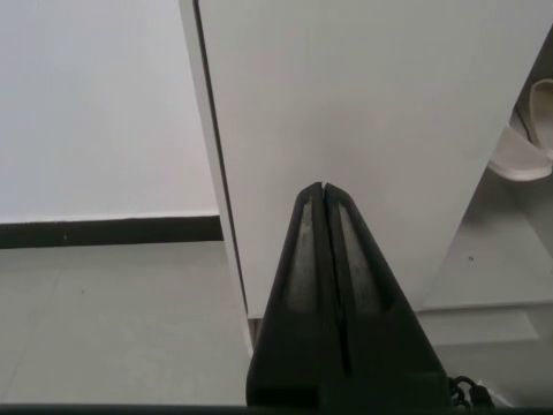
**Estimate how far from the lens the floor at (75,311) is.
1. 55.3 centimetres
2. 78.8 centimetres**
2

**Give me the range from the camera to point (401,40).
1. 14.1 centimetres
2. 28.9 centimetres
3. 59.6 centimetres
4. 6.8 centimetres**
2

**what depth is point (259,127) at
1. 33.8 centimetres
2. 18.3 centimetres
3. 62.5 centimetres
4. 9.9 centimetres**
1

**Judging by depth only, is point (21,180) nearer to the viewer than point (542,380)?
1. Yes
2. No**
2

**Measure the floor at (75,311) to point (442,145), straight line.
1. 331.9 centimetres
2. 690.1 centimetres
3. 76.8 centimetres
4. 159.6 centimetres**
3

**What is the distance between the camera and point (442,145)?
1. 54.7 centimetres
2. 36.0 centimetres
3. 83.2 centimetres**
2

